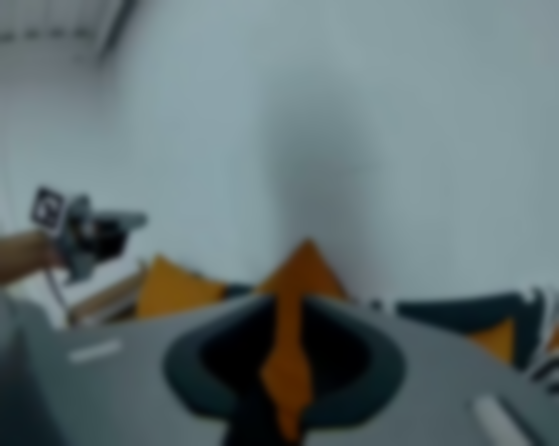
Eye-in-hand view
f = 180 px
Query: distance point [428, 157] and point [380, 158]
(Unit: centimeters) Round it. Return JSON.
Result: {"value_cm": 10}
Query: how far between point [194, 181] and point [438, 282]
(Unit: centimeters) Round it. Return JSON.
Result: {"value_cm": 91}
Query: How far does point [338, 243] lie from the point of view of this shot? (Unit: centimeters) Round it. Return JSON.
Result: {"value_cm": 47}
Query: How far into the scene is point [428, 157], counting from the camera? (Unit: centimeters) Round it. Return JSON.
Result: {"value_cm": 29}
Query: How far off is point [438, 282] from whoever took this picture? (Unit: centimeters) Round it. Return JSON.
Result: {"value_cm": 35}
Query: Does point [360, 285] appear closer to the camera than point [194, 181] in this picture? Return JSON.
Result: {"value": true}
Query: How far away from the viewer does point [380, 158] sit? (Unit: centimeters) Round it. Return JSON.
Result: {"value_cm": 34}
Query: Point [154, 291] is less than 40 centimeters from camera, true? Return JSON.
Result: {"value": false}
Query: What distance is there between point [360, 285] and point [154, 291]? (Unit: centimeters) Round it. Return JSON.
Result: {"value_cm": 98}
